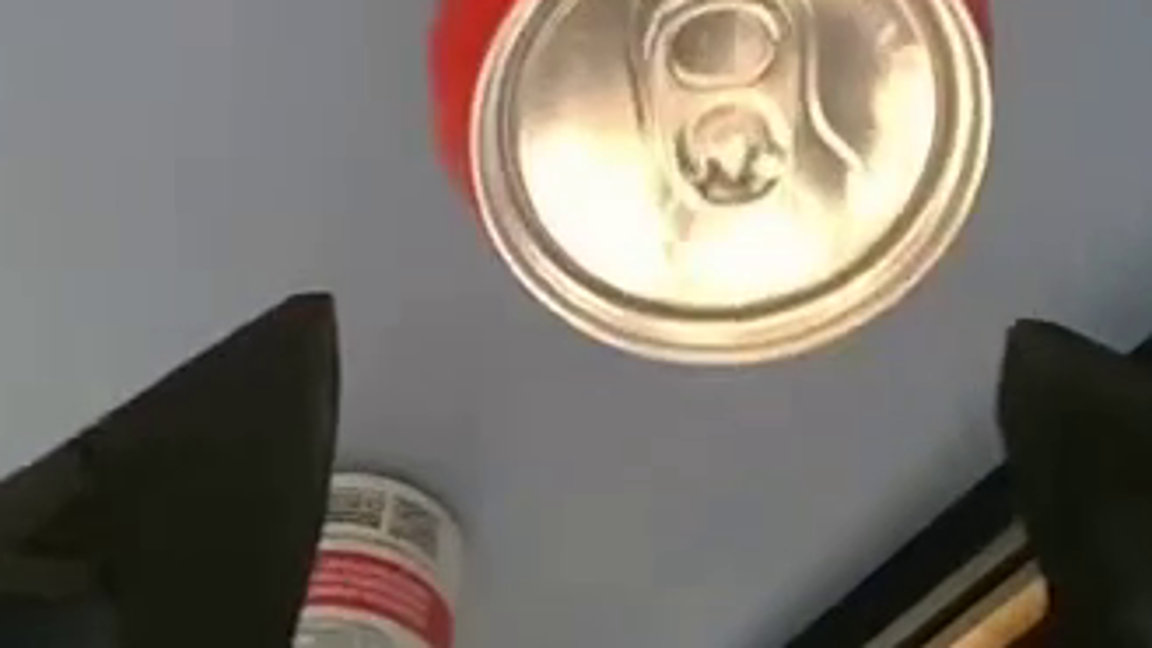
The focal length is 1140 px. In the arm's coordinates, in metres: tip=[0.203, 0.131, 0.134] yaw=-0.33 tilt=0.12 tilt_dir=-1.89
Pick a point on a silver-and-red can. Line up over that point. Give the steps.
Silver-and-red can: pixel (712, 47)
Where the gripper would land: (680, 296)
Offset right in the picture ≈ 0.003 m
Offset up in the picture ≈ 0.026 m
Picture right, in the arm's axes = (cos(yaw), sin(yaw)) = (cos(-0.33), sin(-0.33)) = (0.946, -0.324)
Picture up, in the arm's axes = (-sin(yaw), cos(yaw)) = (0.324, 0.946)
Move = offset right * picture right + offset up * picture up = 0.003 * (0.946, -0.324) + 0.026 * (0.324, 0.946) = (0.011, 0.024) m
Target = tip + move = (0.203, 0.131) + (0.011, 0.024) = (0.214, 0.155) m
Length of the move = sqrt(0.011^2 + 0.024^2) = 0.026 m
Lined up before the move (within 0.02 m)? 0.026 >= 0.02, so no
